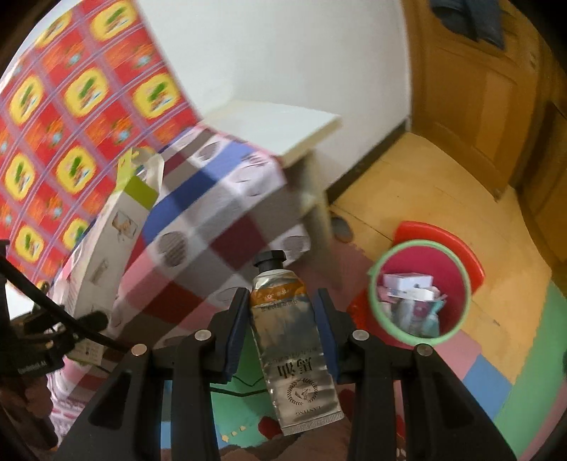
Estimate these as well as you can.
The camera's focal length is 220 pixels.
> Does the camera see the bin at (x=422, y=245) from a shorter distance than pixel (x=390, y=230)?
yes
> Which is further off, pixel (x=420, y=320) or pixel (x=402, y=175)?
pixel (x=402, y=175)
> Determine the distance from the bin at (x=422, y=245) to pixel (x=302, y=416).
Straight line: 49.1 centimetres.
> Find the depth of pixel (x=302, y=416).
Its depth is about 7.7 centimetres.
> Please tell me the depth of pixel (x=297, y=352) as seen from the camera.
That's 9.3 centimetres.
